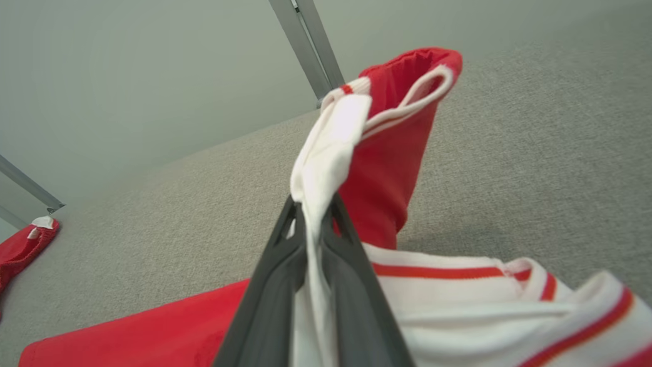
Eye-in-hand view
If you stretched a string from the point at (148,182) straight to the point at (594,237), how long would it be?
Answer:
Approximately 18.1 inches.
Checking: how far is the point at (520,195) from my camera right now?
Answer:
It's 7.4 inches away.
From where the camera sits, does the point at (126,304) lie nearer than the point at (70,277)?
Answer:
yes
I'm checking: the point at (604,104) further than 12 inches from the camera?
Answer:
no
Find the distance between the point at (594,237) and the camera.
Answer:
Estimated at 6.3 inches.
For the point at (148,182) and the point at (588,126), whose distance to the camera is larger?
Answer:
Probably the point at (148,182).
